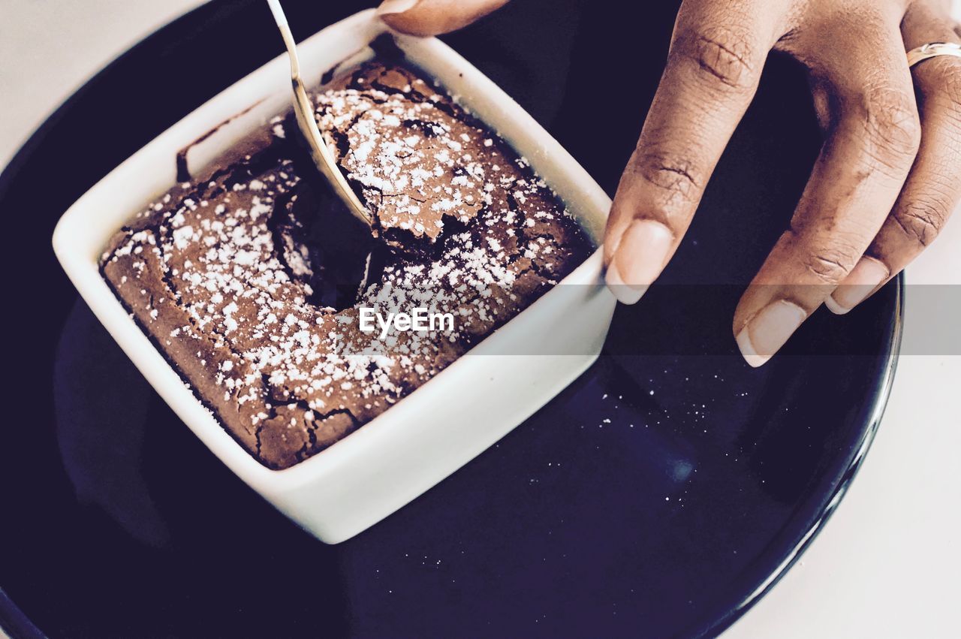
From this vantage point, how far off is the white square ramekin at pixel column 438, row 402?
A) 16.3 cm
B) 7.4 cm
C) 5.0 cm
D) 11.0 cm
A
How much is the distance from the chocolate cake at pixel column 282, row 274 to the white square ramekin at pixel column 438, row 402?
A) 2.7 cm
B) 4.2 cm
B
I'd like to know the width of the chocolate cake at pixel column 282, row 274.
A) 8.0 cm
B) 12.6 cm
A
